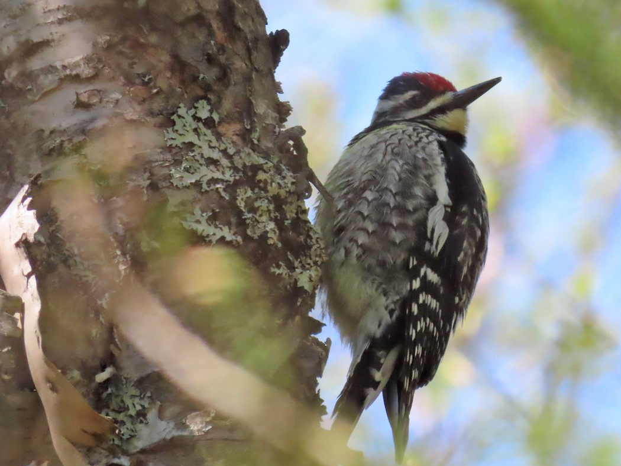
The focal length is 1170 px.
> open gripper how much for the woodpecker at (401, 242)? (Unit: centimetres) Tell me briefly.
The woodpecker at (401, 242) is roughly 8.0 cm across.
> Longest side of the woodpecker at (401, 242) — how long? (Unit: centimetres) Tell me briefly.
The object referred to as the woodpecker at (401, 242) is roughly 19.0 cm long.
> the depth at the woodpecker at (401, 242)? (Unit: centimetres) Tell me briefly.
From where the picture was taken, the woodpecker at (401, 242) is about 56.6 cm away.
